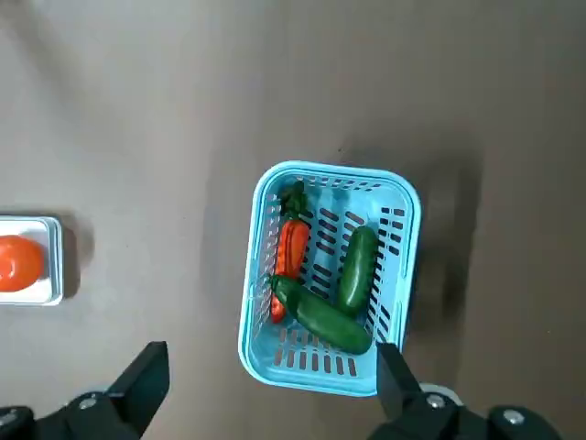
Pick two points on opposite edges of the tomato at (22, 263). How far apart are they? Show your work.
True size: about 7.8 cm
Edge pixels: (22, 236), (22, 289)
Apparent size = 289 - 236 = 53 px
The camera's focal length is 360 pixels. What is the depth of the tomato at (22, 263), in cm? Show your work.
Distance from the camera = focal length * true size / apparent size = 360 * 7.8 / 53 = 53.0 cm
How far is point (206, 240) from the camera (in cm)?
58.6
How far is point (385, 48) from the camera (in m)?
0.553
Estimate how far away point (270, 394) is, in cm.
59.6
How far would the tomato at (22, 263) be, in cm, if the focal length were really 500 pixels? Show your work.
Distance from the camera = focal length * true size / apparent size = 500 * 7.8 / 53 = 73.6 cm
